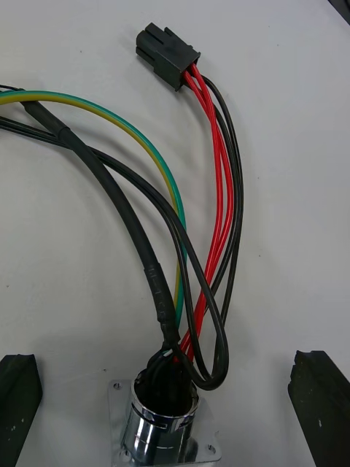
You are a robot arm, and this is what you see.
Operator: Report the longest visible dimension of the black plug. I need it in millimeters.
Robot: 26
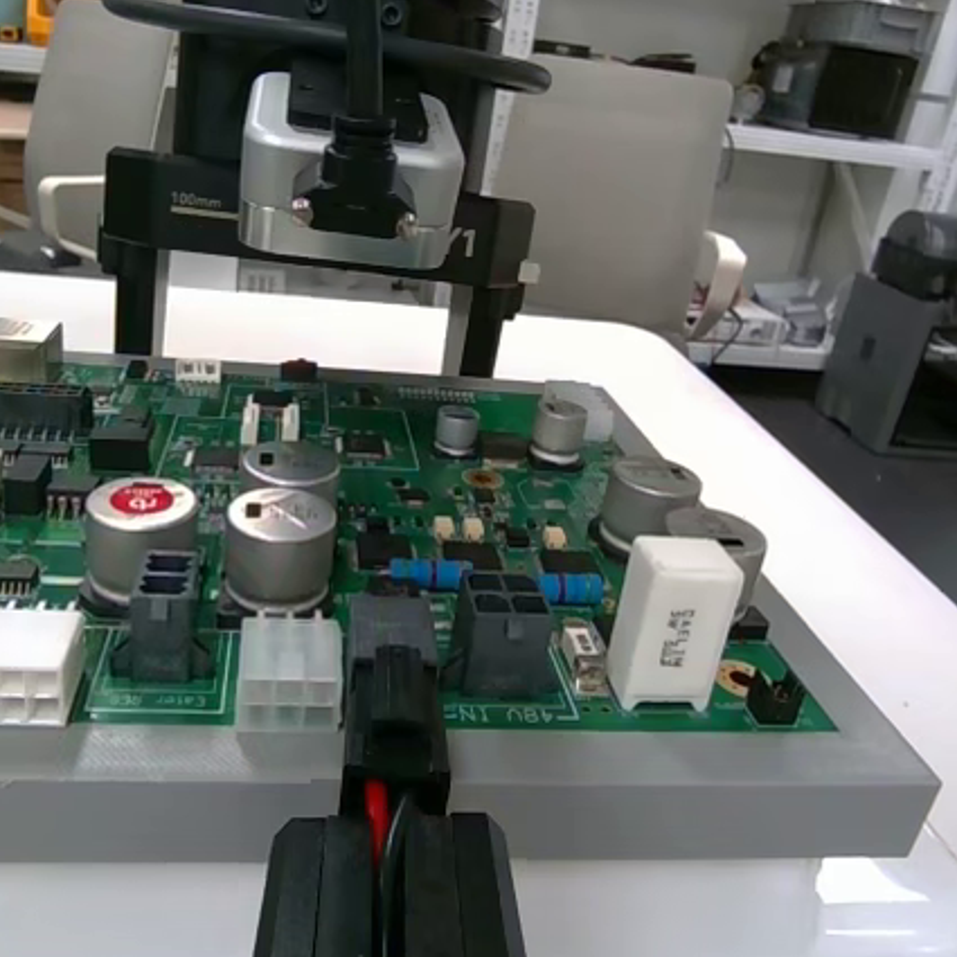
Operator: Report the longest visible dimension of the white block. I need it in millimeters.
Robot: 26
